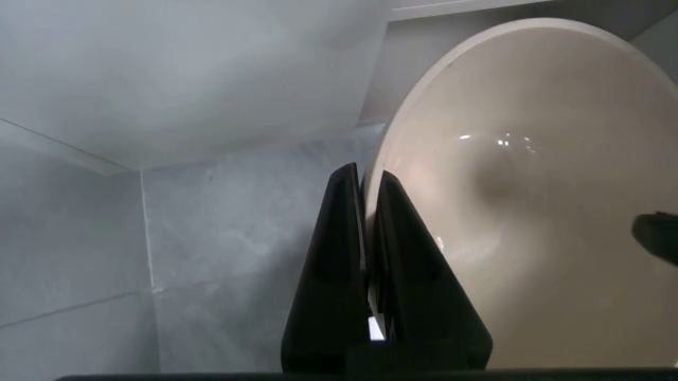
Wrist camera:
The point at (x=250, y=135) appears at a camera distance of 53 centimetres.
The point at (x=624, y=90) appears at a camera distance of 13 centimetres.
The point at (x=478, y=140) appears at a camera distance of 17 centimetres.
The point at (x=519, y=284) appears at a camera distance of 17 centimetres.
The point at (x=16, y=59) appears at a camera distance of 25 centimetres.
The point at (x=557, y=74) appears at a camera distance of 14 centimetres.
